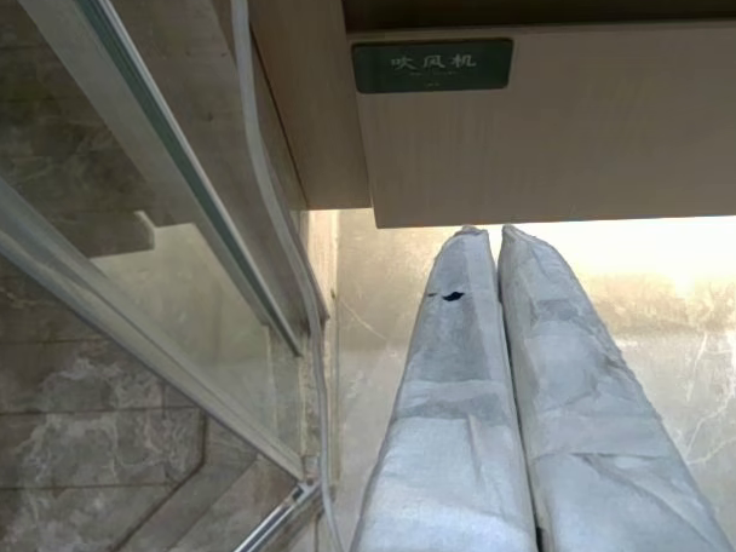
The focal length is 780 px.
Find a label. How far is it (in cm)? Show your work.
Position in the image: (433, 64)
Opposite edges: (354, 68), (511, 63)
Span in the image = sqrt((511 - 354)**2 + (68 - 63)**2) = 157 px
Actual span ~ 9.5 cm
Depth = focal length * actual span / span in the image = 780 * 9.5 / 157 = 47.2 cm
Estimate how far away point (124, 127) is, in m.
0.318
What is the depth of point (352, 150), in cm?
56.7
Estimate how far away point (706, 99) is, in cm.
51.4
